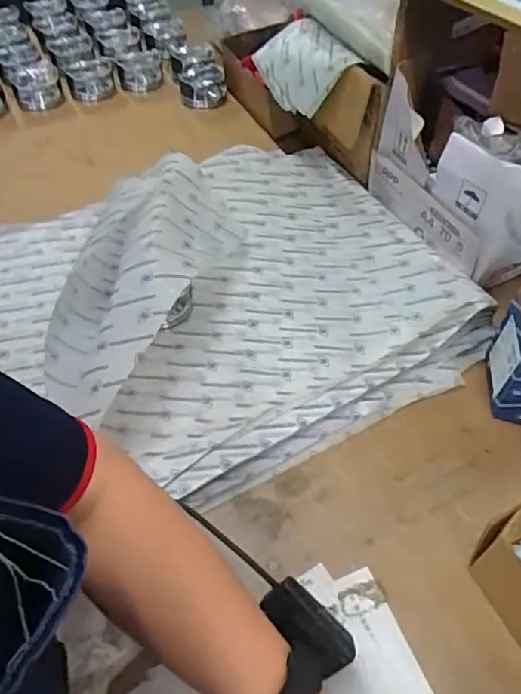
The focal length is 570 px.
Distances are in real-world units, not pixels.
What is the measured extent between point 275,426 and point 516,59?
47.0 centimetres

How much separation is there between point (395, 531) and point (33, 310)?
48.2 centimetres

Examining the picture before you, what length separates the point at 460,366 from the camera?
0.68 m

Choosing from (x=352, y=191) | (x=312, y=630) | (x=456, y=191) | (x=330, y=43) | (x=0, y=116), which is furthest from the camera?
(x=0, y=116)

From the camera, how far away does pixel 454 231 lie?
2.279 feet

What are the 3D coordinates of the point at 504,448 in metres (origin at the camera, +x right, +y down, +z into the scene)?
(0.264, 0.110, 0.612)

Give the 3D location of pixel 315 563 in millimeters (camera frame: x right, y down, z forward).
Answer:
(52, 203, 538)

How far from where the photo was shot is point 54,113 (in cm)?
98.1

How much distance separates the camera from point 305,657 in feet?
1.26

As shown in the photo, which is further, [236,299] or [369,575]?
[236,299]

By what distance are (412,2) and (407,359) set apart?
0.43m

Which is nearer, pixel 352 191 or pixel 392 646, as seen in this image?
pixel 392 646

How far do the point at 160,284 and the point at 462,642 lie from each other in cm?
42.5

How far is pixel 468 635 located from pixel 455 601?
28 mm

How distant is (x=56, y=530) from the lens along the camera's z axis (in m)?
0.28

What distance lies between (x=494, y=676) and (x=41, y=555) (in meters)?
0.39

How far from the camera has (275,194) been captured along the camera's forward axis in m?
0.83

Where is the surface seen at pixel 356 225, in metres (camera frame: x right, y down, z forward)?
(0.136, -0.171, 0.791)

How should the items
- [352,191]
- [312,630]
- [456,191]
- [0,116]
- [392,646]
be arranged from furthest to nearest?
1. [0,116]
2. [352,191]
3. [456,191]
4. [392,646]
5. [312,630]

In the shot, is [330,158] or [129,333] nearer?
[129,333]

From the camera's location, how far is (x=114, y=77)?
3.310 ft

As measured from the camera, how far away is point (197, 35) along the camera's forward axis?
3.740 feet

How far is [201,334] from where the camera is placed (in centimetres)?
67.1
